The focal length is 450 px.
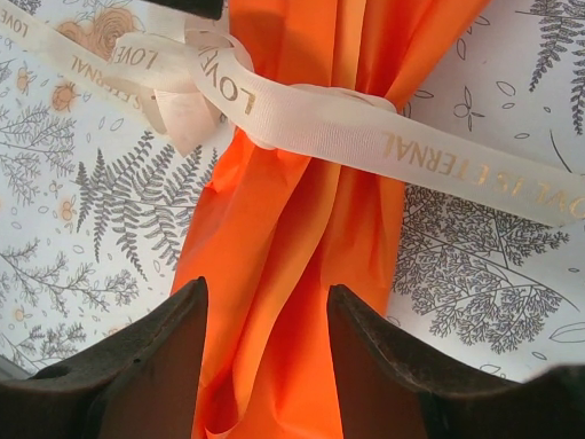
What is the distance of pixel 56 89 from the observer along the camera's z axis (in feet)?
1.048

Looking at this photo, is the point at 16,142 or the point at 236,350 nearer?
the point at 236,350

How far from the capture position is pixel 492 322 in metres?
0.216

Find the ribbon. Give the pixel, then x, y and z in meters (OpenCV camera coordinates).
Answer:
(338, 124), at (0.017, -0.036, 0.172)

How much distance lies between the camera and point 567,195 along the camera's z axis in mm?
199

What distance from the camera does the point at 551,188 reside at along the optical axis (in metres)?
0.198

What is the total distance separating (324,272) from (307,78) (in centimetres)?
8.1

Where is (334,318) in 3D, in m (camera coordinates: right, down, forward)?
(0.013, 0.030, 0.135)

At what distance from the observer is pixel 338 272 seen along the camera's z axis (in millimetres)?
197

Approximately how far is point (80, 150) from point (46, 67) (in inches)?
2.81

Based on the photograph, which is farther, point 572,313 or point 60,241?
point 60,241

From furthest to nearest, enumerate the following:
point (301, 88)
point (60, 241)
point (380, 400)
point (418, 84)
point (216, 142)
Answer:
point (60, 241), point (216, 142), point (418, 84), point (301, 88), point (380, 400)

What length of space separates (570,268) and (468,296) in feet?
0.146

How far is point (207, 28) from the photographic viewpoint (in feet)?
0.613

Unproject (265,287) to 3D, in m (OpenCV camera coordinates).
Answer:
(-0.011, 0.028, 0.185)

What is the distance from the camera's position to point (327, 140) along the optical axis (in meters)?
0.172

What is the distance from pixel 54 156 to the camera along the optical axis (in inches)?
12.63

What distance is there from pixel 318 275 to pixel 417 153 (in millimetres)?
66
